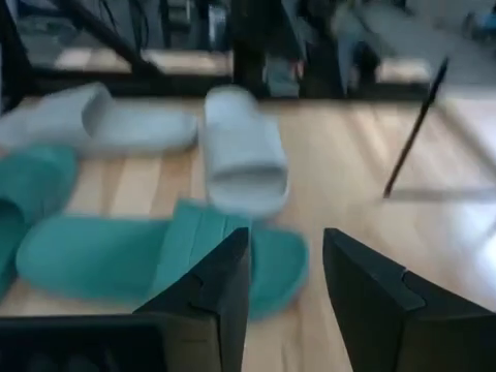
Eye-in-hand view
[request] which closer to fingertip, the grey slide at column 76, row 118 or the teal slide at column 3, row 192
[reply] the teal slide
